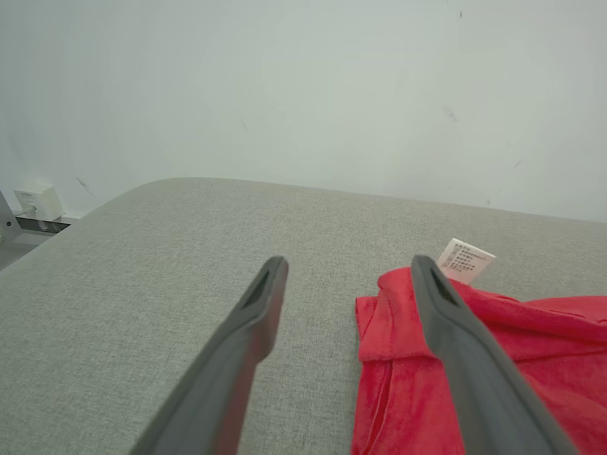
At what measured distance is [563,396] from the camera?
15.6 centimetres

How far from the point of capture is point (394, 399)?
0.16m

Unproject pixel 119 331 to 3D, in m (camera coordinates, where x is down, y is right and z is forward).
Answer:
(0.072, -0.126, 0.228)

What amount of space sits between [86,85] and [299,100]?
48.0cm

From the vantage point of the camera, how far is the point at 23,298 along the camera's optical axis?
10.60 inches

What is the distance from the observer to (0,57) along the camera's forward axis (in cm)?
73.0

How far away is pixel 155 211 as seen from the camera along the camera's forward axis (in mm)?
386

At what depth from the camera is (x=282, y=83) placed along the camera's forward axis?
2.065 feet

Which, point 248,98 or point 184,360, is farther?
point 248,98

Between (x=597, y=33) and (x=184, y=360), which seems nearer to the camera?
(x=184, y=360)

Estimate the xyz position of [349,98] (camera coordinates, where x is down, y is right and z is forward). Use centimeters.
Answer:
(-25.9, 9.1, 61.5)

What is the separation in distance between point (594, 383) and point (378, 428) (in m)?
0.14

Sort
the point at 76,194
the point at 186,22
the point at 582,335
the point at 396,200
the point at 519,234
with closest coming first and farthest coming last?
the point at 582,335 → the point at 519,234 → the point at 396,200 → the point at 186,22 → the point at 76,194

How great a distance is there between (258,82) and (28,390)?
23.39 inches

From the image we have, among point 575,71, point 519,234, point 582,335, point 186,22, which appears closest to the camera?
point 582,335

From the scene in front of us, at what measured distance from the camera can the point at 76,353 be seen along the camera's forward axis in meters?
0.22

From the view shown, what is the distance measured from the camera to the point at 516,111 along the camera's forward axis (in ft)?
1.82

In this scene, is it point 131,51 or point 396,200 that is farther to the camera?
point 131,51

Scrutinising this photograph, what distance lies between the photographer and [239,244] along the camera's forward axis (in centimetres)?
30.8

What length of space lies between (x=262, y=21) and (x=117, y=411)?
0.63 meters

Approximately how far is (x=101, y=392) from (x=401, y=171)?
2.040 ft

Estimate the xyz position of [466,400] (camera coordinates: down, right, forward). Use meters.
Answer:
(0.037, 0.034, 0.062)

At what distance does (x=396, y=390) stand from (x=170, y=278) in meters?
0.20
